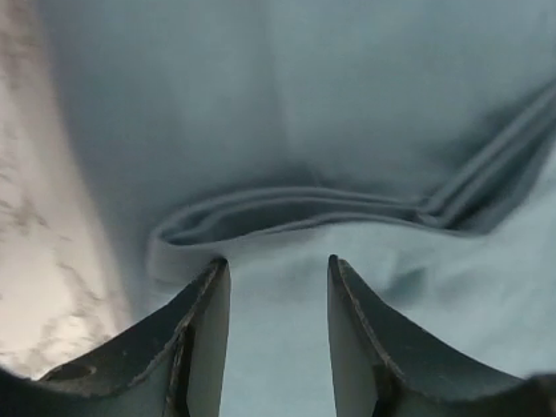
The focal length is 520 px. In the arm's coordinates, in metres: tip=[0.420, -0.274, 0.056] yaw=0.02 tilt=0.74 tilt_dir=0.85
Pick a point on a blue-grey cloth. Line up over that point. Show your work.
Blue-grey cloth: pixel (310, 71)
Spot straight below the gripper: (236, 240)
Error right in the image: about 0.038 m
Error up in the image: about 0.049 m
Image right, in the arm's axes = (cos(yaw), sin(yaw)) = (cos(0.02), sin(0.02)) = (1.000, 0.020)
Image up, in the arm's axes = (-sin(yaw), cos(yaw)) = (-0.020, 1.000)
Move = error right * image right + error up * image up = 0.038 * (1.000, 0.020) + 0.049 * (-0.020, 1.000) = (0.037, 0.050) m
New position = tip + move = (0.420, -0.274) + (0.037, 0.050) = (0.457, -0.224) m
Distance to move = sqrt(0.037^2 + 0.050^2) = 0.062 m
Already lined up (within 0.02 m)? 0.062 >= 0.02, so no
